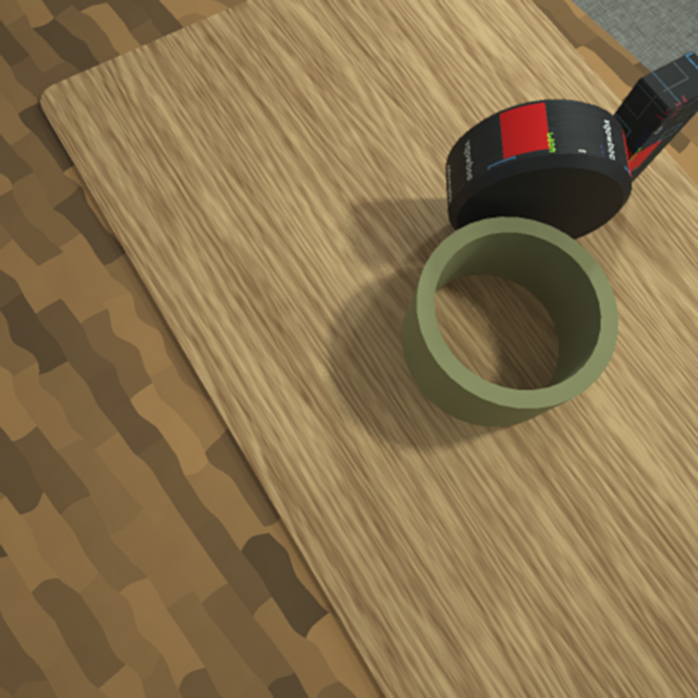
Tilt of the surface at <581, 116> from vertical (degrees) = 82 deg
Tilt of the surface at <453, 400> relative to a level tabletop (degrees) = 90 deg
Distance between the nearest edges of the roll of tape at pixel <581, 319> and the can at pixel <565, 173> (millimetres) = 5 millimetres
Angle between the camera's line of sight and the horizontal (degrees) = 73 deg
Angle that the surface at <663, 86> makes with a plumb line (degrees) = 90 deg
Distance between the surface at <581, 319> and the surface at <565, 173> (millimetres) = 72 millimetres
